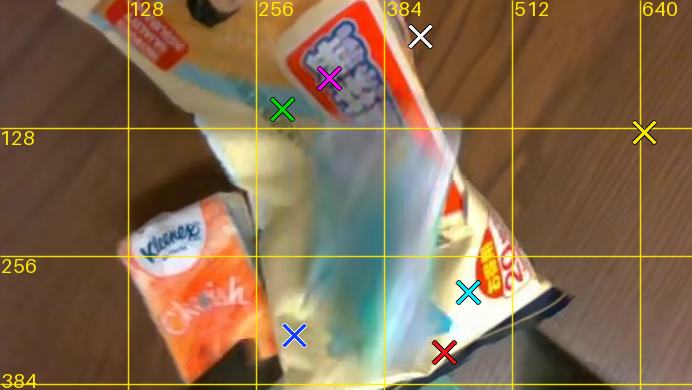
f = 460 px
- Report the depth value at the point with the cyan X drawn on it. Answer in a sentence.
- I'd say 172 mm.
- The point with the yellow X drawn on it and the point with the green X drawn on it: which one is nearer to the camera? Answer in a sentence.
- Going with the point with the green X drawn on it.
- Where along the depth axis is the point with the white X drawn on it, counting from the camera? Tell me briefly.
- Somewhere near 236 mm.
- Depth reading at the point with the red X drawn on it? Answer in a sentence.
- I'd say 173 mm.
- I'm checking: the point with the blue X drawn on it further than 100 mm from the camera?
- Yes
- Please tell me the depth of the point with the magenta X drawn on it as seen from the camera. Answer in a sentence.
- The camera is 177 mm from the point with the magenta X drawn on it.
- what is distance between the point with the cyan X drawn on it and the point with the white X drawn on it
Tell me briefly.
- Best guess: 135 mm.
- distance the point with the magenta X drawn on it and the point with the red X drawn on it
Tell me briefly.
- Estimated: 114 mm.
